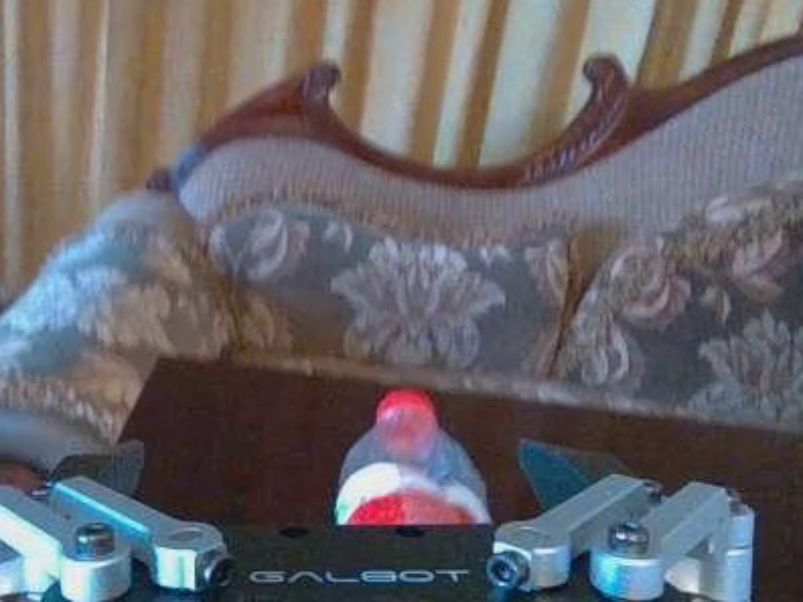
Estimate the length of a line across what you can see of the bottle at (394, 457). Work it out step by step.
True size ~ 6.0 cm
Edges: (345, 457), (467, 457)
Apparent size = 467 - 345 = 122 px
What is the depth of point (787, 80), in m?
1.572
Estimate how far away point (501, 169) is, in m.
1.696
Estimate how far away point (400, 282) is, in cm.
145.2
